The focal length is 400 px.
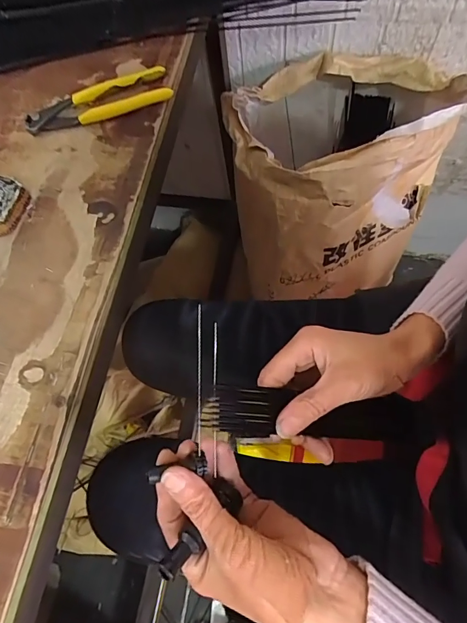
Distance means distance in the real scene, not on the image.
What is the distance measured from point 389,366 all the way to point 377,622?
15.5cm

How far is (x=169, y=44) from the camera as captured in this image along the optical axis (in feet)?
1.535

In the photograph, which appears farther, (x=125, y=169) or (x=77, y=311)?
(x=125, y=169)

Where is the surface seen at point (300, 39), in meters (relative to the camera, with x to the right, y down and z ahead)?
(0.108, -0.436, 0.636)

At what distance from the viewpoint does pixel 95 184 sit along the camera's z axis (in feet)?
1.363

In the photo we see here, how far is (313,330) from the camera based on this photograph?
0.305 metres

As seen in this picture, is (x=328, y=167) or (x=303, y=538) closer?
(x=303, y=538)

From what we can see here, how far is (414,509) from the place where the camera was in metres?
0.371

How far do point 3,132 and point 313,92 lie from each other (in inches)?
20.00

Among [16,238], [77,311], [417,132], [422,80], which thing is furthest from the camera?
[422,80]

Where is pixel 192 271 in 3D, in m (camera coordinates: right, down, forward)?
(-0.121, -0.118, 1.163)

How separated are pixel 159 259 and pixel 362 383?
2.957 feet

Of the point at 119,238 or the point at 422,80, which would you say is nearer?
the point at 119,238

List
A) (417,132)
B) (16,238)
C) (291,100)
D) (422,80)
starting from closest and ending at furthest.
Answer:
(16,238) → (417,132) → (422,80) → (291,100)

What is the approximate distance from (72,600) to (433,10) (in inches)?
52.25

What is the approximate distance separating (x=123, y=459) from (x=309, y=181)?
0.812m

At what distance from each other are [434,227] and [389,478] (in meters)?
0.823

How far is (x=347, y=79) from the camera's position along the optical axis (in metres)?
0.657

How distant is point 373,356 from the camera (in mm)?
294

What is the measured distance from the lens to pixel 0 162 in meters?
0.433

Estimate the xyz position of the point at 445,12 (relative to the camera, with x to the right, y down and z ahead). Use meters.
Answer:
(0.312, -0.439, 0.583)

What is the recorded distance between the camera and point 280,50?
0.661 m

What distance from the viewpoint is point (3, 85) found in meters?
0.481
